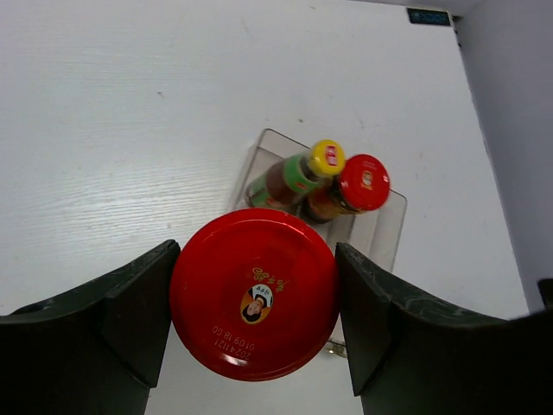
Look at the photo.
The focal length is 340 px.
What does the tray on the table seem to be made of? Clear plastic
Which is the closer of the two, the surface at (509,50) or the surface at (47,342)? The surface at (47,342).
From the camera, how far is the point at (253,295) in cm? 12.5 cm.
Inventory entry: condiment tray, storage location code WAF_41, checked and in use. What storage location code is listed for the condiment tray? The storage location code listed is WAF_41.
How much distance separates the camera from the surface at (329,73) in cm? 55.3 cm.
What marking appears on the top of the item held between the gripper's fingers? It has a small oval portrait of a person with gold lettering and a printed date code.
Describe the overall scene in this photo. A dark two-fingered gripper holds a round red-lidded container above a white surface. Behind it, a clear tray holds a bottle with a yellow cap and another container with a red lid. A small dark device with a lit display sits near the top right.
